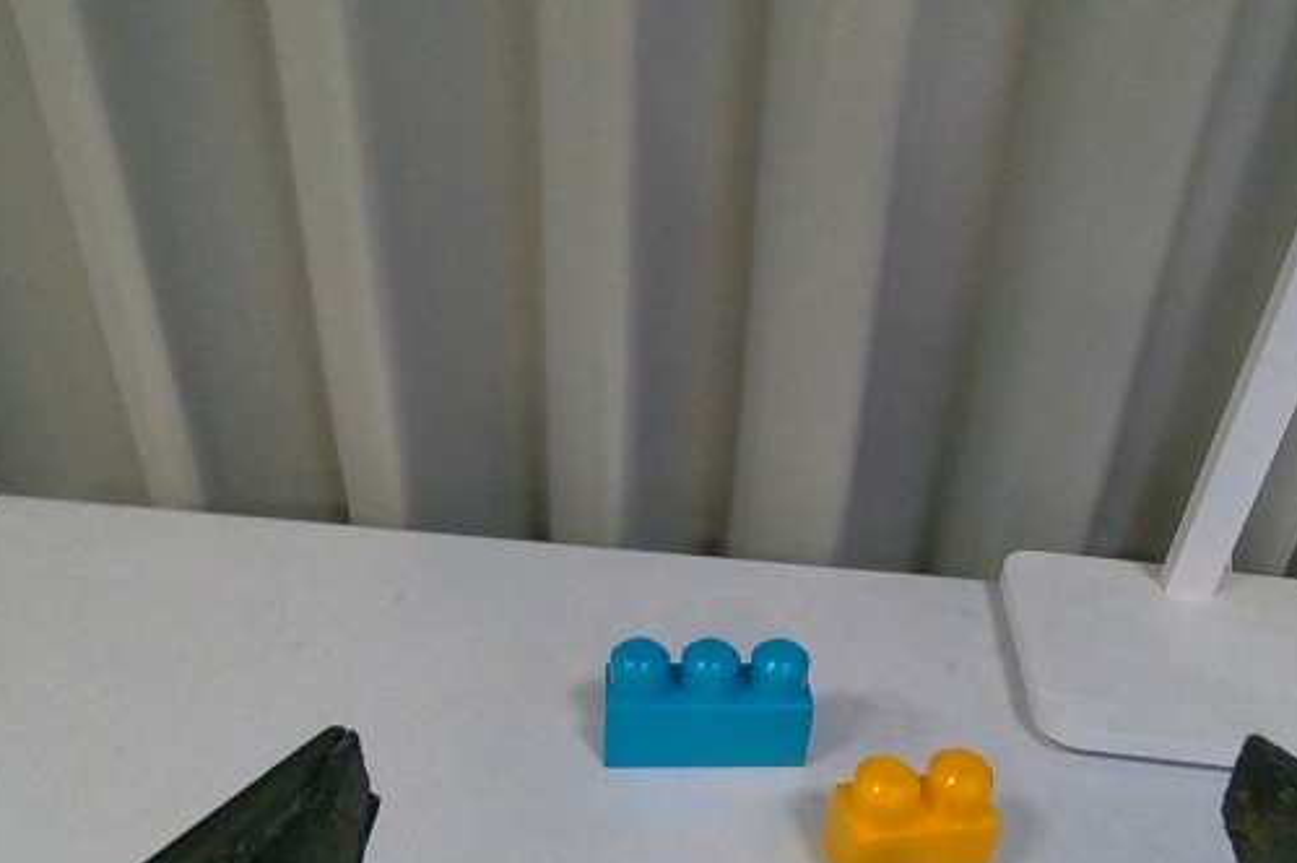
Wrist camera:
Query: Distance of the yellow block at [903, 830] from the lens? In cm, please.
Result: 42.1
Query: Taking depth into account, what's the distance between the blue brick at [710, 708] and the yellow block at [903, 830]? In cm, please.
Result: 10.5
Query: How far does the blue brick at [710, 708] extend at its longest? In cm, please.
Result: 9.5
